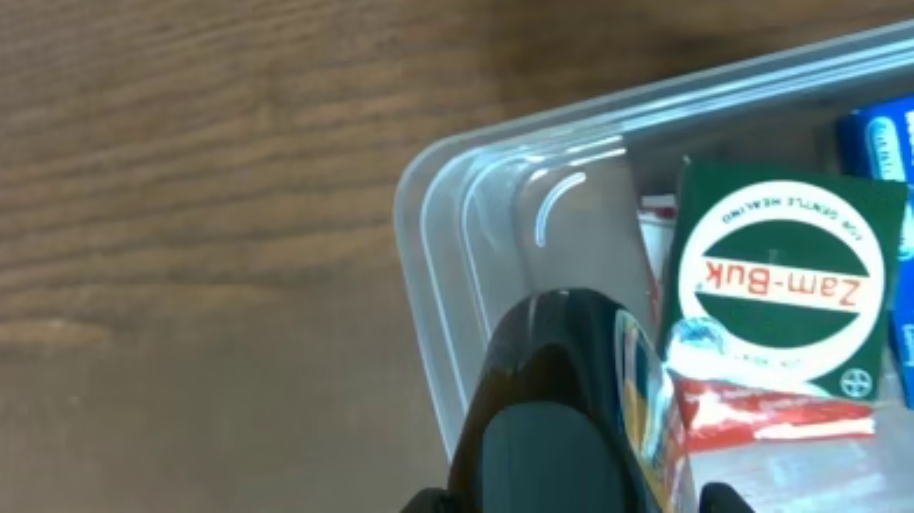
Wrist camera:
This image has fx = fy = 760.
The breadth of the green Zam-Buk box is about 0.061 meters.
From the lens, the green Zam-Buk box is about 0.207 meters away.
